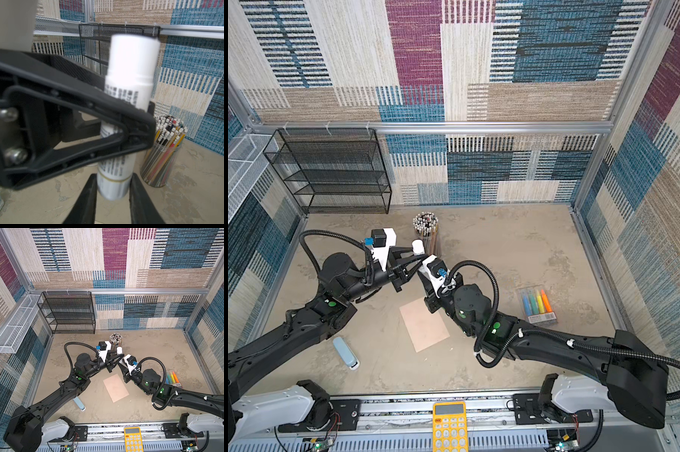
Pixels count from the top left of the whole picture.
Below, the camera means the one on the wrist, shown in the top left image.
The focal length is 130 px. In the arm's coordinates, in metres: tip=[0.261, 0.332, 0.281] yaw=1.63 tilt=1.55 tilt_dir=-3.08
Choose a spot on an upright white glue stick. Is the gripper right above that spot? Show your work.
Upright white glue stick: at (130, 77)
Going straight down, the gripper lands at: (112, 182)
Offset right in the image ≈ 0.005 m
Offset up in the image ≈ -0.003 m
Image right, in the arm's axes = (cos(yaw), sin(yaw)) = (cos(1.63), sin(1.63)) = (-0.059, 0.998)
Image up, in the arm's axes = (-sin(yaw), cos(yaw)) = (-0.998, -0.059)
Move = offset right * image right + offset up * image up = 0.005 * (-0.059, 0.998) + (-0.003) * (-0.998, -0.059) = (0.003, 0.005) m
Target = tip + move = (0.261, 0.332) + (0.003, 0.005) = (0.264, 0.337) m
Length of the move = sqrt(0.003^2 + 0.005^2) = 0.006 m
Lined up (within 0.02 m)? 0.006 < 0.02, so yes
